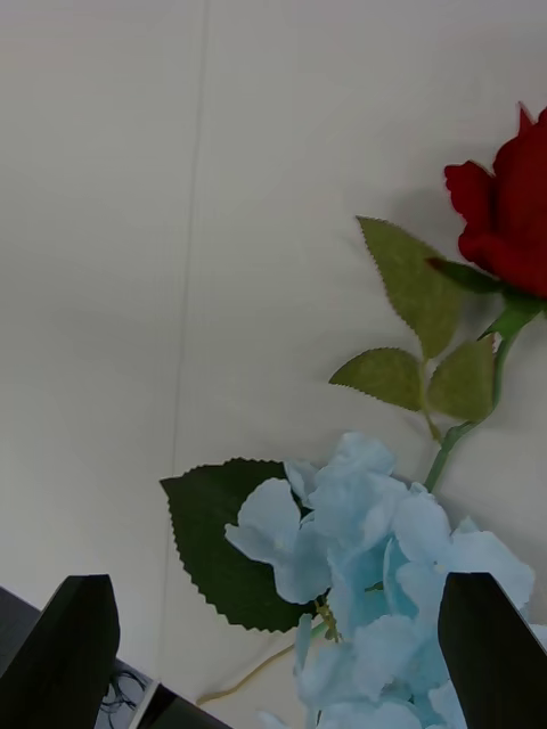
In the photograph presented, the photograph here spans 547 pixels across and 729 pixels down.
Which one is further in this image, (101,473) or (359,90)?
(101,473)

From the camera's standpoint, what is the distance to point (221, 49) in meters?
0.228

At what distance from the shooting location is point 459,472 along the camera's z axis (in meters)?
0.231

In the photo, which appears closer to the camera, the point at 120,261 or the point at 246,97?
the point at 246,97

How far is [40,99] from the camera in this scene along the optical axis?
0.284 m

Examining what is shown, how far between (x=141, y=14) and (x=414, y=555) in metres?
0.306

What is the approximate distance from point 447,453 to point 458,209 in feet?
0.406

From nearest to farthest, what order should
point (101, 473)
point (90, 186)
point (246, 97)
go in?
1. point (246, 97)
2. point (90, 186)
3. point (101, 473)

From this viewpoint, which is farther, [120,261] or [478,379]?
[120,261]

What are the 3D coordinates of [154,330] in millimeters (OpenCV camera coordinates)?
(-74, -23, 292)

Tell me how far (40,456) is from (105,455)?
3.05 inches

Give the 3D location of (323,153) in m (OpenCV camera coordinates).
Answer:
(0.027, -0.105, 0.220)

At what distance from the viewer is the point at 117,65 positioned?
255mm

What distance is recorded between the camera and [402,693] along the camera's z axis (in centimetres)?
17.3

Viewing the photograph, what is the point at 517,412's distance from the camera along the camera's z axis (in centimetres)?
21.2

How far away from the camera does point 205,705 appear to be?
0.372 meters

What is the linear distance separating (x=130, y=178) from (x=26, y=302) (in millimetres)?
136

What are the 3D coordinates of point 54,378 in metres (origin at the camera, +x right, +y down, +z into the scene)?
(-0.165, 0.010, 0.346)

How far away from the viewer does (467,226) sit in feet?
0.527

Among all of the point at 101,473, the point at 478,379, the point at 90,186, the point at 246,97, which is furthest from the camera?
the point at 101,473

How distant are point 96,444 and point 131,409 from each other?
0.053 m

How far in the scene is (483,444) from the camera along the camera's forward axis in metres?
0.223

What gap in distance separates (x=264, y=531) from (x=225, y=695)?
24.0cm
